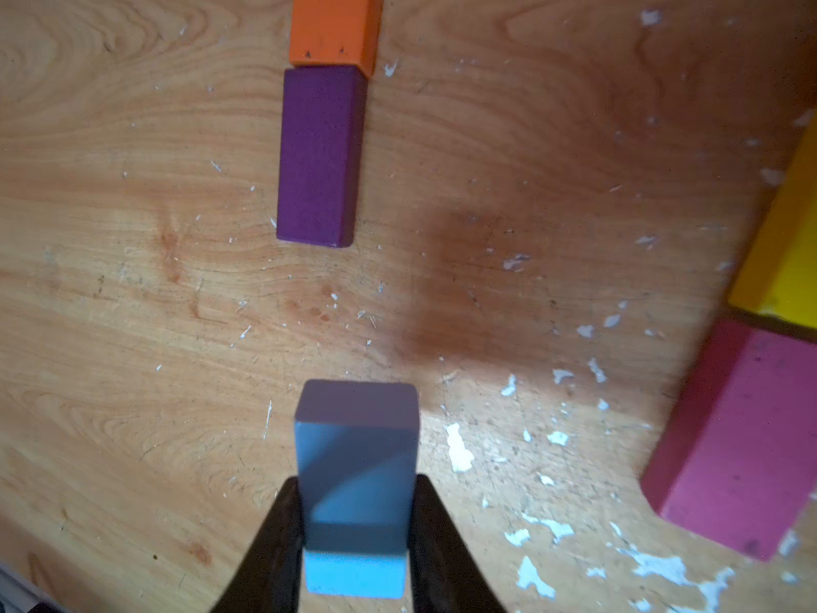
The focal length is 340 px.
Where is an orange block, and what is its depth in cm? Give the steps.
Position in the image: (332, 26)
Endpoints: (291, 30), (378, 39)
Size in the image = √((378 - 291)² + (39 - 30)²) = 87 px
Actual size ≈ 3.2 cm
Depth = focal length · actual size / size in the image = 340 · 3.2 / 87 = 12.5 cm
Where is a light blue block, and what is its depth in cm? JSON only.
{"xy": [356, 451], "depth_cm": 8.0}
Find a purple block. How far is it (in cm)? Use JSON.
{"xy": [319, 154], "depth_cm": 13.0}
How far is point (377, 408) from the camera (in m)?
0.083
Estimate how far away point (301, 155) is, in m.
0.131
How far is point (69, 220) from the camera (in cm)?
20.6
